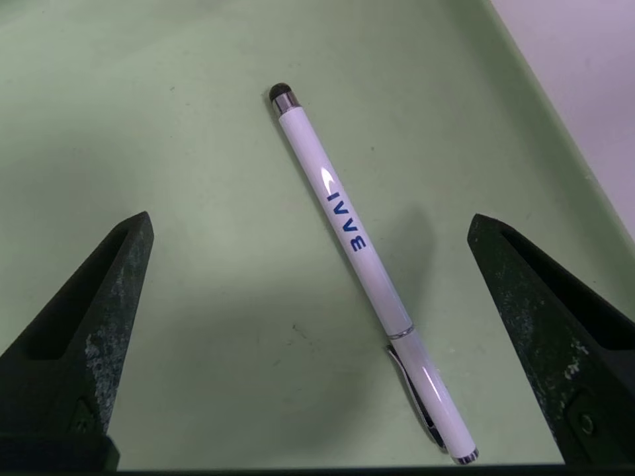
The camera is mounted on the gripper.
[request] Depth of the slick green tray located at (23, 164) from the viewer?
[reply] Along the camera's viewing axis, the slick green tray located at (23, 164) is 139 mm out.
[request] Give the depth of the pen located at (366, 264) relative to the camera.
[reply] From where the picture was taken, the pen located at (366, 264) is about 140 mm away.
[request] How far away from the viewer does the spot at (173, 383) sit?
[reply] From the lens, the spot at (173, 383) is about 139 mm away.
